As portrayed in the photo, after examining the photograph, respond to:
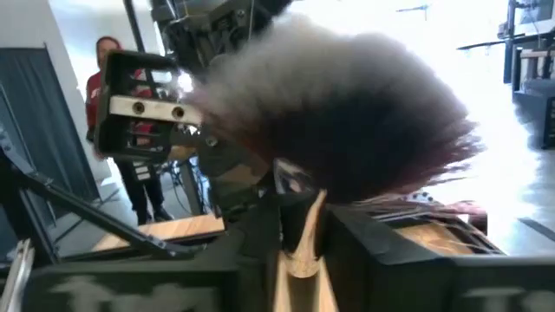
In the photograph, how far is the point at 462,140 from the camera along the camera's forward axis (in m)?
0.08

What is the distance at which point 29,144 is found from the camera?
2.59 m

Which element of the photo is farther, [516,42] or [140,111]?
[516,42]

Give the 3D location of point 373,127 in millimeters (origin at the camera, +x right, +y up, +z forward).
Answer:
(29, 8, 83)

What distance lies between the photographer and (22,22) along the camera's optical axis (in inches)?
108.30

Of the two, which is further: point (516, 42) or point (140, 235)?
point (516, 42)

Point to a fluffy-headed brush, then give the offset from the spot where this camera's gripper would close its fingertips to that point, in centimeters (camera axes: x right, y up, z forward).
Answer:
(348, 113), offset (1.1, 3.0, -2.7)

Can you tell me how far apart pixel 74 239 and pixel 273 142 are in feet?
10.23

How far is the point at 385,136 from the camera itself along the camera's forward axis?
84 mm

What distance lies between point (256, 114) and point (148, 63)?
0.09 metres

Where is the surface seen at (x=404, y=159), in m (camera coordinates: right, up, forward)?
(0.039, -0.002, 0.086)

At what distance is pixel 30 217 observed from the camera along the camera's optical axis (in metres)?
0.48

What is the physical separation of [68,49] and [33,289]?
4.14 m

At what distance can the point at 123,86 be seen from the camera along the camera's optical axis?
14.4 cm

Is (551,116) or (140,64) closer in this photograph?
(140,64)

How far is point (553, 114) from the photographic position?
2.48m

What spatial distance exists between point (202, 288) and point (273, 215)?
4.5 centimetres

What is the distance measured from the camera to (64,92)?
3090mm
